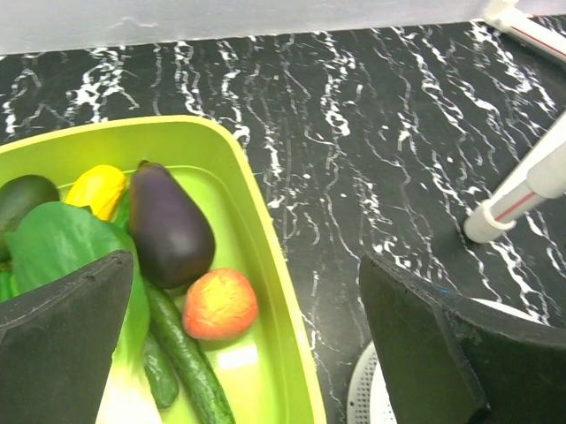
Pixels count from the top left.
[request] For point <284, 71> and point <89, 258>, which is farther from the camera? Format: JSON
[reply] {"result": "point <284, 71>"}
[request] Is it point <531, 102> or point <278, 151> that's closer to the camera? Format: JSON
[reply] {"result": "point <278, 151>"}
[request] Determine whether point <331, 272> or point <46, 68> is closer to the camera. Format: JSON
[reply] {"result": "point <331, 272>"}
[request] Less than 100 centimetres from the camera: is that where point <64, 74> is? Format: JSON
[reply] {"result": true}
